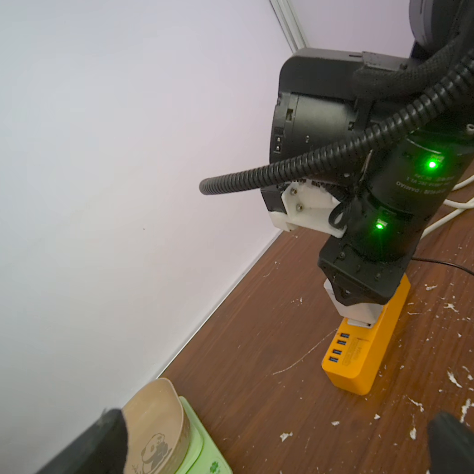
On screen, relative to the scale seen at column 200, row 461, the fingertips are higher.
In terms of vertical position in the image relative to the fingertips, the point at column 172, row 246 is further up.
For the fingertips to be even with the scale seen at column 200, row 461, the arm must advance 14 cm.
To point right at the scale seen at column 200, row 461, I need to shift 8 cm left and 28 cm down.
